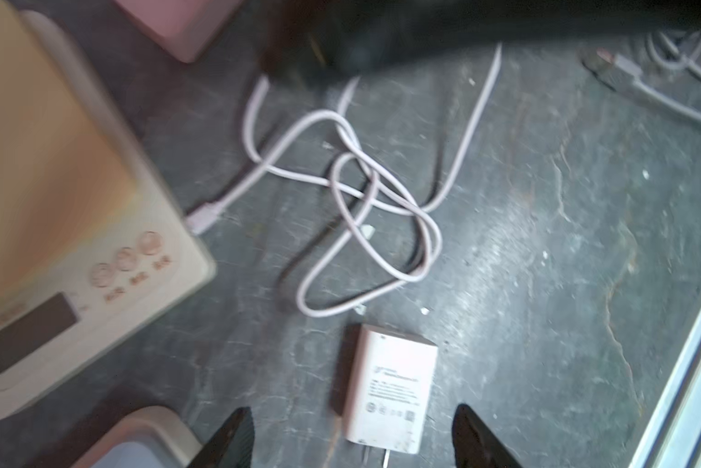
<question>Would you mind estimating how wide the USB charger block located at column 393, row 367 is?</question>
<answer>47 millimeters</answer>
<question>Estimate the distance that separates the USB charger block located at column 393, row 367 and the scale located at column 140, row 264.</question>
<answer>152 millimeters</answer>
